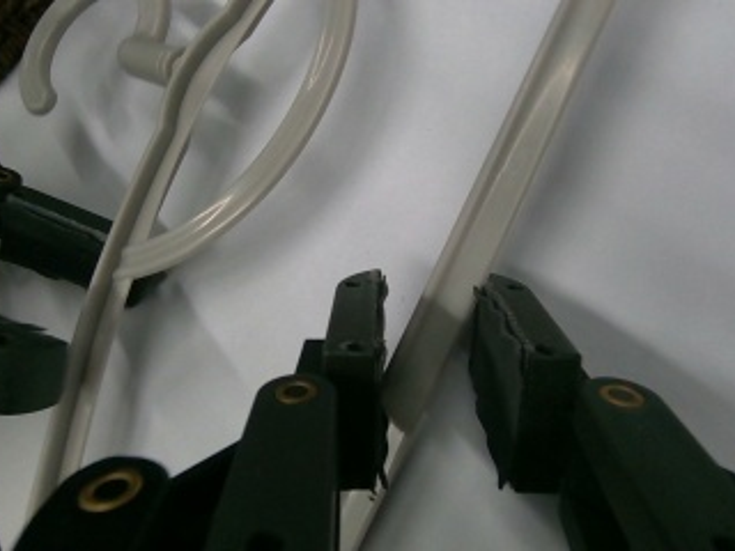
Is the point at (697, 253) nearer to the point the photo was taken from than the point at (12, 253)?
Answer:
yes
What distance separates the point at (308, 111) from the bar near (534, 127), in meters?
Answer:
I'd say 0.066 m.
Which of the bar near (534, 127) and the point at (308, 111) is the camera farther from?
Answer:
The point at (308, 111).
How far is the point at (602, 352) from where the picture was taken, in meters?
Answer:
Maybe 0.100 m.
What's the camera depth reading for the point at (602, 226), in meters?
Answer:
Roughly 0.107 m.
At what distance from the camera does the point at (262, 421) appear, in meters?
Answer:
I'd say 0.061 m.
